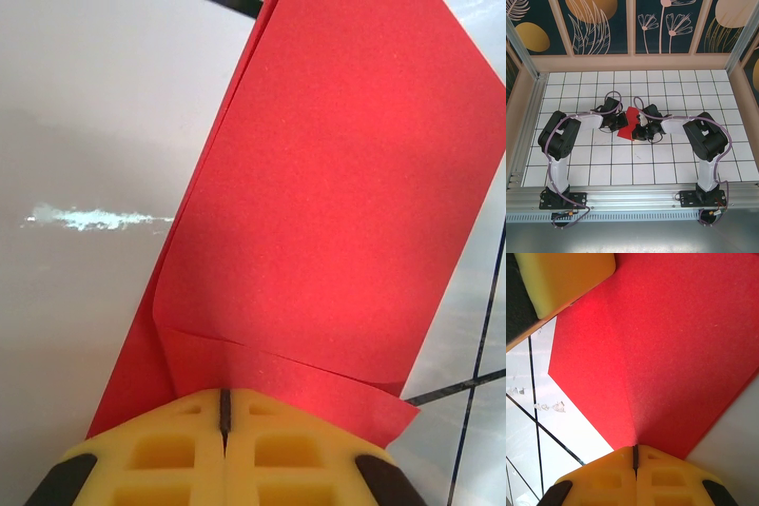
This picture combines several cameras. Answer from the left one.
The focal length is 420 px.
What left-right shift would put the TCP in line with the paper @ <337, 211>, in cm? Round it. Right by 3cm.
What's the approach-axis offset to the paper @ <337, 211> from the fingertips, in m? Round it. 0.03m.
